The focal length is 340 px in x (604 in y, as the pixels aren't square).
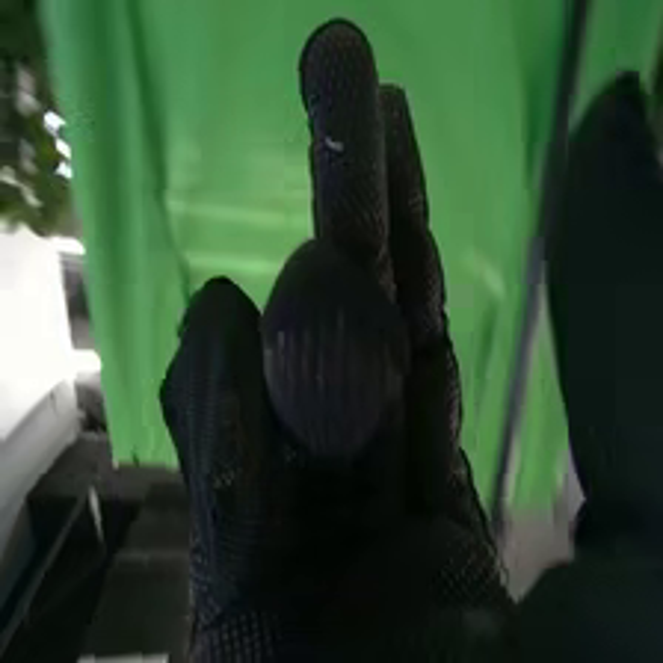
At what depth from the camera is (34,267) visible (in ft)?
8.073

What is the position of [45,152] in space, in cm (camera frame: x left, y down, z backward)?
(189.4, -65.2, -217.3)

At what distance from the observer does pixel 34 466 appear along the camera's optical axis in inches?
100.85

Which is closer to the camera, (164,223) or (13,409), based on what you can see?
(164,223)

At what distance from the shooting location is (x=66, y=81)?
1.013 metres

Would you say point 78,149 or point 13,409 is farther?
point 13,409

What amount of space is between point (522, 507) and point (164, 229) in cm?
157.0

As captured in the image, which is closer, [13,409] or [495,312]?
[495,312]

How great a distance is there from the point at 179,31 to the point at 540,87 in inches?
46.05

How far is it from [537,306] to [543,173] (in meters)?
0.270

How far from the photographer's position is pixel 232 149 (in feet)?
3.723

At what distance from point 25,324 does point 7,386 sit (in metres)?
0.267

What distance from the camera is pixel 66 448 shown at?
2854mm

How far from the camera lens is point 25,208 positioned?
7.070 ft

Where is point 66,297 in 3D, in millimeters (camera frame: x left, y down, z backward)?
(2258, -150, -2788)

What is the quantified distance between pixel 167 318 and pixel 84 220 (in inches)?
12.05

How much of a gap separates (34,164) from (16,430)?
1.112 meters

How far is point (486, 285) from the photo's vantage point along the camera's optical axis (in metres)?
1.240

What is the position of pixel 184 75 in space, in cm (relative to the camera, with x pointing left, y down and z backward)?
(48.5, -46.2, -107.4)

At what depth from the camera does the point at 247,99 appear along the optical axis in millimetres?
1107

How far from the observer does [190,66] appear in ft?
3.514
